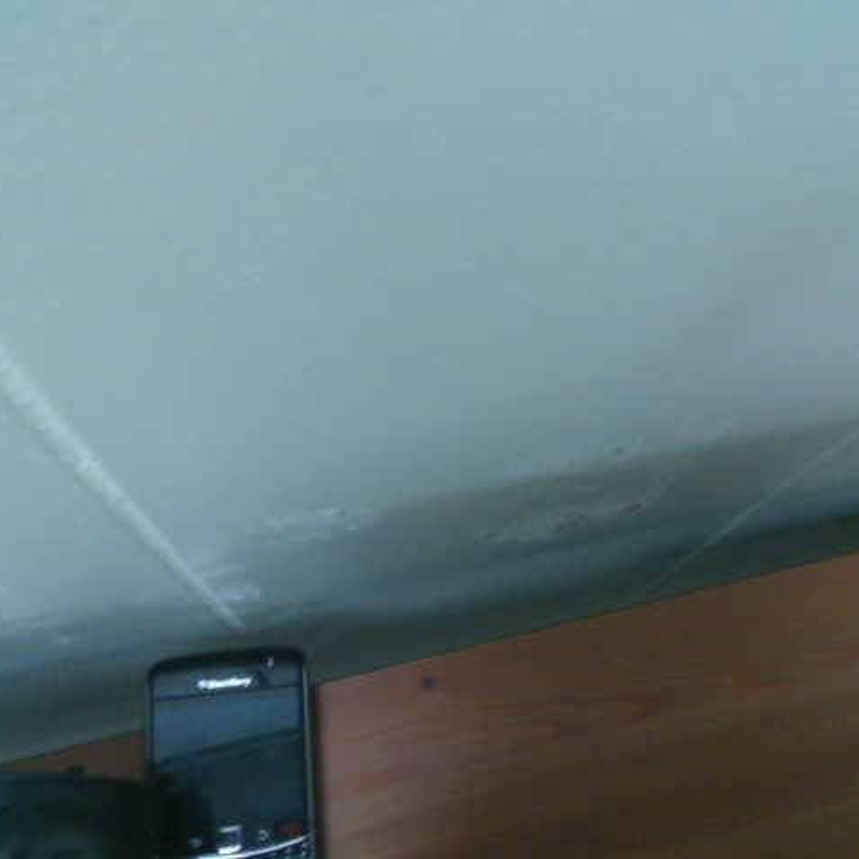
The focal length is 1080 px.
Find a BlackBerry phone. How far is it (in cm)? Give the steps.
Location: (231, 752)
Opposite edges: (148, 759), (309, 752)
Apparent size = sqrt((309 - 148)^2 + (759 - 752)^2) = 161 px
Actual size ≈ 5.7 cm
Distance = focal length * actual size / apparent size = 1080 * 5.7 / 161 = 38.2 cm
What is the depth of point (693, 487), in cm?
41.3
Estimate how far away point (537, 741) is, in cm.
41.0
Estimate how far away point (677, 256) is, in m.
0.226
